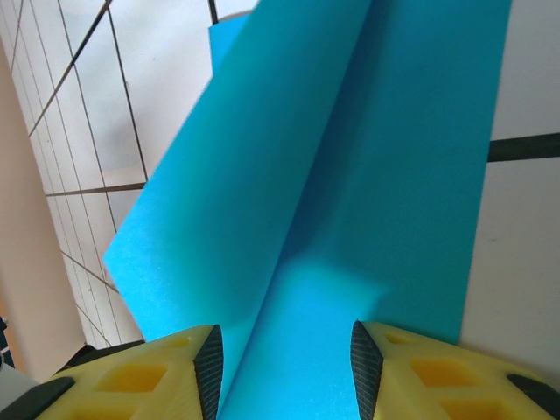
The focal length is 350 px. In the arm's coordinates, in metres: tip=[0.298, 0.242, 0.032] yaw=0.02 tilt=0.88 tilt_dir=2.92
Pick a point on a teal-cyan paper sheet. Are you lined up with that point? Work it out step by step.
Teal-cyan paper sheet: at (319, 177)
Where the gripper would land if lowered vertically: (336, 314)
Error right in the picture ~ -0.006 m
Error up in the picture ~ 0.041 m
Picture right, in the arm's axes = (cos(yaw), sin(yaw)) = (cos(0.02), sin(0.02)) = (1.000, 0.020)
Picture up, in the arm's axes = (-sin(yaw), cos(yaw)) = (-0.020, 1.000)
Move = error right * picture right + error up * picture up = -0.006 * (1.000, 0.020) + 0.041 * (-0.020, 1.000) = (-0.007, 0.041) m
New position = tip + move = (0.298, 0.242) + (-0.007, 0.041) = (0.291, 0.283) m
Distance to move = sqrt((-0.007)**2 + 0.041**2) = 0.042 m
Lined up (within 0.02 m)? 0.042 >= 0.02, so no
